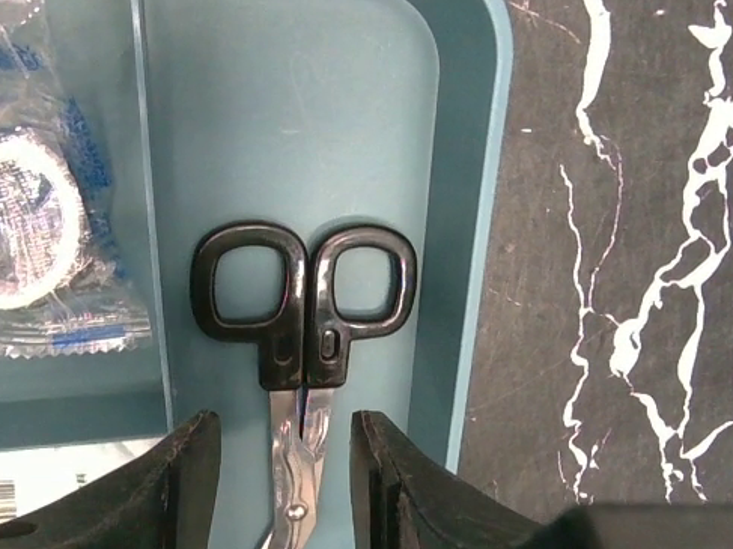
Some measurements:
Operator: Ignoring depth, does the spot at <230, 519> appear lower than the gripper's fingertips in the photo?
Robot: yes
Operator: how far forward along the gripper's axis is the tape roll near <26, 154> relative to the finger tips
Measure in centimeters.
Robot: 3.6
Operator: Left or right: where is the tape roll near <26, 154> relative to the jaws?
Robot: left
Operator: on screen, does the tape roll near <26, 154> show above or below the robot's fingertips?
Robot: above
